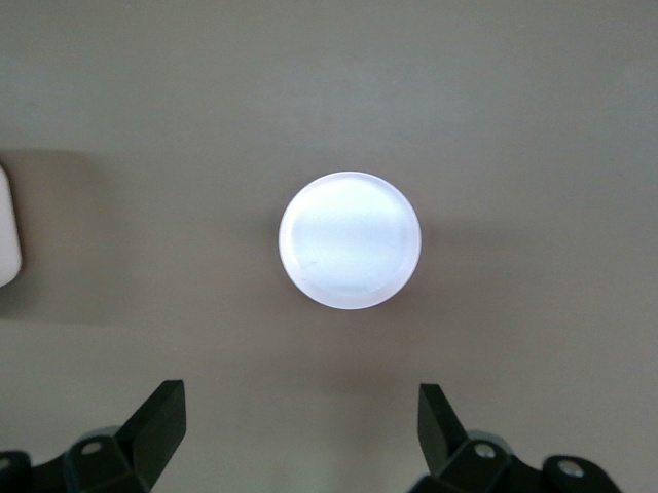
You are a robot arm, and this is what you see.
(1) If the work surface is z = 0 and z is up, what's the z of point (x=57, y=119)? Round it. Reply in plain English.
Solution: Point (x=57, y=119) is 0 centimeters above the work surface.
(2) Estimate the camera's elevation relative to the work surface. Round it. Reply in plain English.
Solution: The camera is 53 centimeters above the work surface.
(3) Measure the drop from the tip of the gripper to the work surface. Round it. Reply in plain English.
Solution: The tool tip's height over the work surface is 38 centimeters.
